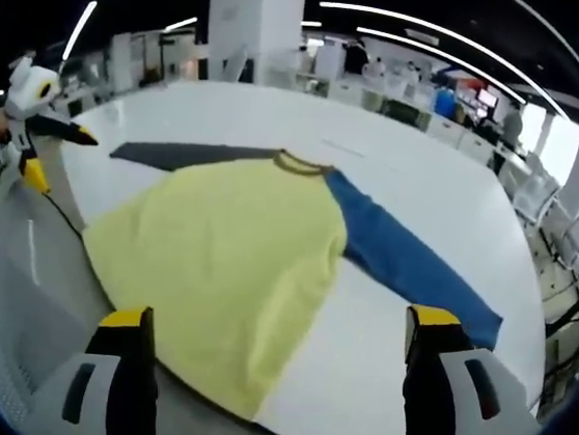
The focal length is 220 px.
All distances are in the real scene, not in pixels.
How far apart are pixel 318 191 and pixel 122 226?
33.9 centimetres

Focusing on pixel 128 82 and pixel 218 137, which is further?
pixel 128 82

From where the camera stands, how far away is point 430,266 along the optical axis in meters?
0.285

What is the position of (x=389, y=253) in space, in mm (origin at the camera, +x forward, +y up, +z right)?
(298, -54, 148)

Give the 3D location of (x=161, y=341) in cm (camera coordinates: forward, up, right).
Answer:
(17.3, -12.9, -13.1)

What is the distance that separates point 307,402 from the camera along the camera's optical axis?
0.151 m

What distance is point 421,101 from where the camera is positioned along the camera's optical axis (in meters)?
1.797

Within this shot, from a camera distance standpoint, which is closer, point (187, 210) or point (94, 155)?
point (187, 210)

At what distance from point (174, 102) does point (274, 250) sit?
3.246 feet

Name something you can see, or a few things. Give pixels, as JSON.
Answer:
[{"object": "wide white pillar", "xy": [255, 21]}]

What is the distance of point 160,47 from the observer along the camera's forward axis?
152.79 inches

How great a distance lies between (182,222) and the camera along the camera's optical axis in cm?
30.0

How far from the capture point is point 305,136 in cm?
59.3

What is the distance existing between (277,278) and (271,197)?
15.9 centimetres

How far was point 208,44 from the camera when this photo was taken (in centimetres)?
242.3

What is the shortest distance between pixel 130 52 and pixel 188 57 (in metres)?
1.727

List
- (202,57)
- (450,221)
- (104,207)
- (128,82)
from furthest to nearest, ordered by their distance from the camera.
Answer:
1. (128,82)
2. (202,57)
3. (450,221)
4. (104,207)

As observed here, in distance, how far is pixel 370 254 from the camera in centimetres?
29.3
